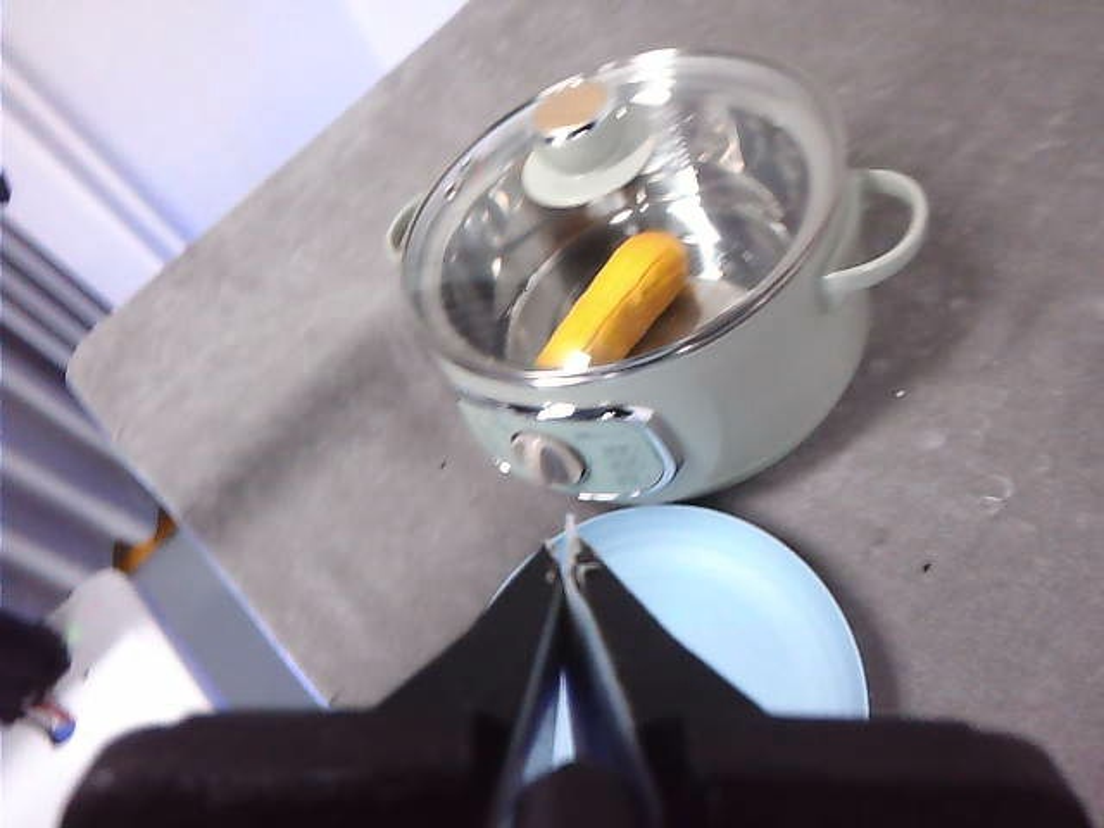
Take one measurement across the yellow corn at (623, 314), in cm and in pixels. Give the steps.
True size ~ 4.2 cm
Edges: (588, 288), (646, 332)
Size in pixels = sqrt((646 - 588)**2 + (332 - 288)**2) = 73 px
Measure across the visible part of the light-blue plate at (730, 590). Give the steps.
True size ~ 15.1 cm
Edges: (626, 509), (866, 700)
Size in pixels = sqrt((866 - 626)**2 + (700 - 509)**2) = 307 px
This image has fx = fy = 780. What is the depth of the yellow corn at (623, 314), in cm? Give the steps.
Distance = focal length * true size / size in pixels = 780 * 4.2 / 73 = 44.9 cm
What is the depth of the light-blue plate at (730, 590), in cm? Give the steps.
Distance = focal length * true size / size in pixels = 780 * 15.1 / 307 = 38.4 cm
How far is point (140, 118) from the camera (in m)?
1.289
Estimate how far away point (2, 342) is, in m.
1.343
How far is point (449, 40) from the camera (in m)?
0.897
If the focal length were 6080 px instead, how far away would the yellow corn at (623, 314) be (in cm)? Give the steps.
Distance = focal length * true size / size in pixels = 6080 * 4.2 / 73 = 349.8 cm
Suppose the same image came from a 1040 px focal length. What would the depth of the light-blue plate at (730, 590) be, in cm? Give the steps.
Distance = focal length * true size / size in pixels = 1040 * 15.1 / 307 = 51.2 cm
